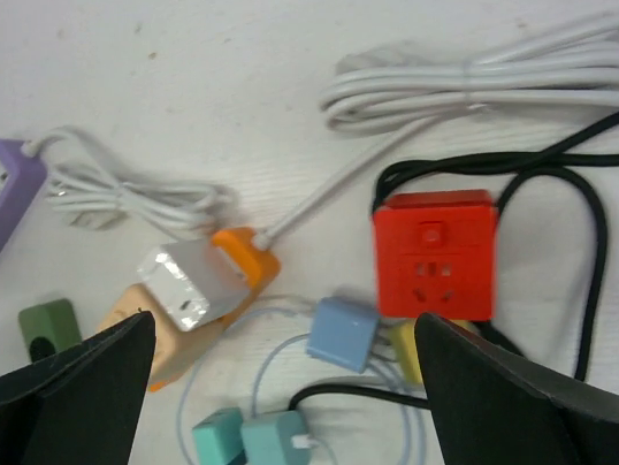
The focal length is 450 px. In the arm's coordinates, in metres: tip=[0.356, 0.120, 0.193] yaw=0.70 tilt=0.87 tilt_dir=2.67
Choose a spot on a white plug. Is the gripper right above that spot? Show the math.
White plug: pixel (196, 282)
Where the gripper would land: (396, 273)
Gap right in the picture ≈ -0.108 m
Gap up in the picture ≈ -0.003 m
Picture right, in the arm's axes = (cos(yaw), sin(yaw)) = (cos(0.70), sin(0.70)) = (0.765, 0.644)
Picture up, in the arm's axes = (-sin(yaw), cos(yaw)) = (-0.644, 0.765)
Move = gap right × picture right + gap up × picture up = -0.108 × (0.765, 0.644) + (-0.003) × (-0.644, 0.765) = (-0.081, -0.072) m
Goal = tip + move = (0.356, 0.120) + (-0.081, -0.072) = (0.275, 0.048) m
Distance to move = √((-0.081)² + (-0.072)²) = 0.108 m
Lined up (within 0.02 m)? 0.108 ≥ 0.02, so no
